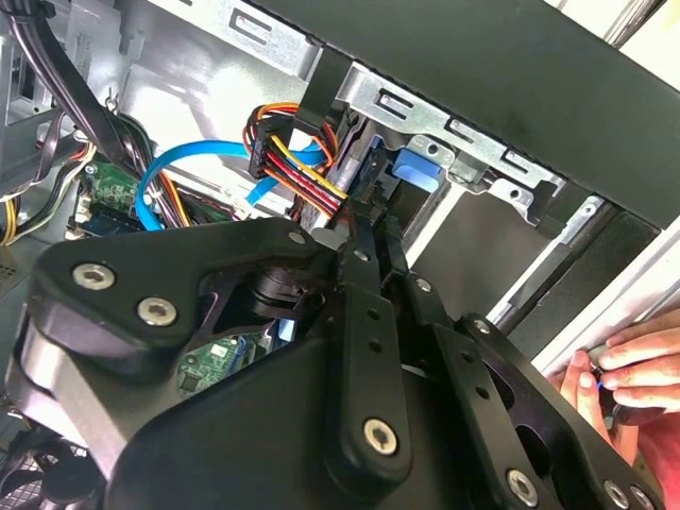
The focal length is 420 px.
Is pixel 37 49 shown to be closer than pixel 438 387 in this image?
No

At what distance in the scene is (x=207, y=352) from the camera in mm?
388

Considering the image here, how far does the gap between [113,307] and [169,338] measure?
11mm

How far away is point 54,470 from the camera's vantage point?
33.1 centimetres

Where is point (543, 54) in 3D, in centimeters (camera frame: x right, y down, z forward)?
(5.8, -5.6, 11.8)

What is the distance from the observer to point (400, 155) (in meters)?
0.150

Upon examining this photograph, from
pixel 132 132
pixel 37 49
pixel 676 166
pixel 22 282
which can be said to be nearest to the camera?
pixel 676 166

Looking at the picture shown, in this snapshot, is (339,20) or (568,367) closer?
(339,20)

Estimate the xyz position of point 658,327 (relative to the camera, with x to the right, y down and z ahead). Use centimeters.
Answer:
(28.9, 6.9, 37.6)

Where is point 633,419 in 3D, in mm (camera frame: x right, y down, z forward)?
(271, 153, 381)

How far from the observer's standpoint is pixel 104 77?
0.227m

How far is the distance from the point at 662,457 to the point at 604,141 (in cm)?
57.3

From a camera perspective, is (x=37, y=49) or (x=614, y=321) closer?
(x=37, y=49)

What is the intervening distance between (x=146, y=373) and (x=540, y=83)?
12.5 cm

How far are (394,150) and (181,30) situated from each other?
19.9 cm

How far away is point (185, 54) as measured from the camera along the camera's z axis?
27.6 centimetres

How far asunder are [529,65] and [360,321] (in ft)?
0.293

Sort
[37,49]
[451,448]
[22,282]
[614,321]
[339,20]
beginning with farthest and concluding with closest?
[614,321]
[22,282]
[37,49]
[339,20]
[451,448]

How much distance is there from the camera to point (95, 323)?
6.6cm

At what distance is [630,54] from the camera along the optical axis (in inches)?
10.21

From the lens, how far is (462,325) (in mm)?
121

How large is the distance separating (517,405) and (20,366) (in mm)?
108

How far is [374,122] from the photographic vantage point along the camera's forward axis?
0.166 meters
